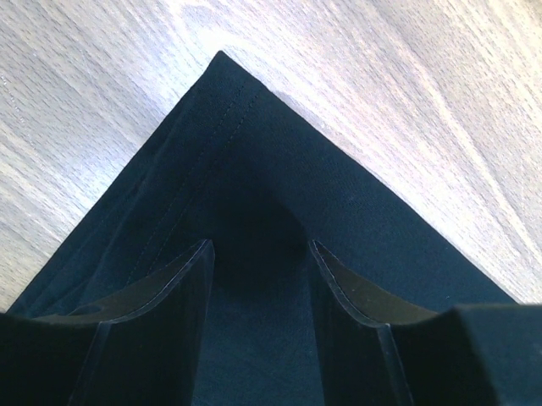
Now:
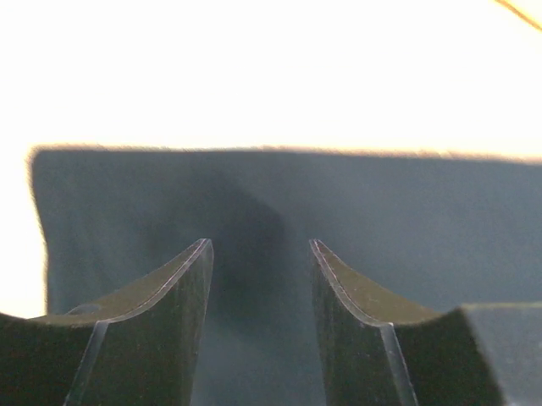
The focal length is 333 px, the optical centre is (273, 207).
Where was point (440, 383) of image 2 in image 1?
on the gripper
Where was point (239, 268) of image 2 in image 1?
[285, 314]
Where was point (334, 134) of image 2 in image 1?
[409, 191]
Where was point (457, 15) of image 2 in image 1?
out of view
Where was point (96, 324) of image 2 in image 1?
on the gripper
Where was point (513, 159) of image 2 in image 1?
out of view
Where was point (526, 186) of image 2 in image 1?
out of view
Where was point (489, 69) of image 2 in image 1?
out of view
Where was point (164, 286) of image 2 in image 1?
on the gripper
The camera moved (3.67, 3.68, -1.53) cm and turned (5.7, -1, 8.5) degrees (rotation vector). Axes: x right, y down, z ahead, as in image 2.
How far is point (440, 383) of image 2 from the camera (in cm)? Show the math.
Match in image 1: it moves with the camera, so can't triangulate
Depth by eye ≈ 3.9 cm
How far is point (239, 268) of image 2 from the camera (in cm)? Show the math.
Match in image 1: (285, 314)
Lens distortion: small
With the camera's turn undone = (285, 314) rotated by (-5.7, 1, -8.5) degrees = (310, 348)
Parallax in y = 348 − 268 = 80 px
Pixels from centre = 348 − 207 = 141 px
Depth = (focal length × move down − pixels from centre × move ahead) / parallax = (333 × 3.68 − 141 × (-1.53)) / 80 = (1225.44 − (-215.73)) / 80 = 1441.17 / 80 = 18.0 cm
